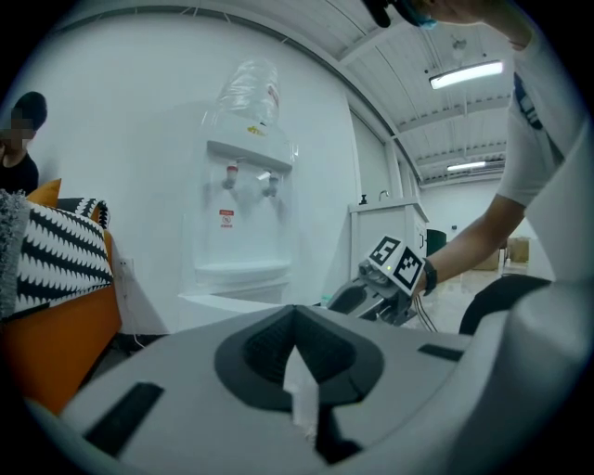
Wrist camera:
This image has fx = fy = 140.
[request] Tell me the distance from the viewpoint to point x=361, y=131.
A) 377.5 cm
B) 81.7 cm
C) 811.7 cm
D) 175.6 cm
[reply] D)
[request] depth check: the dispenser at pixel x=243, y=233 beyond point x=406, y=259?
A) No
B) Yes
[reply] B)
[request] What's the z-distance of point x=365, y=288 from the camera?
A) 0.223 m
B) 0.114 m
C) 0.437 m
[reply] A)
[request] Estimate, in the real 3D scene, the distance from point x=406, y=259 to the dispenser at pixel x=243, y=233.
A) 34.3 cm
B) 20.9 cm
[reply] A)
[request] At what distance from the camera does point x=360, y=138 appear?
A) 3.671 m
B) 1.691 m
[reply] B)
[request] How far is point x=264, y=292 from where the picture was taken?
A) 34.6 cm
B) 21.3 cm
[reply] A)
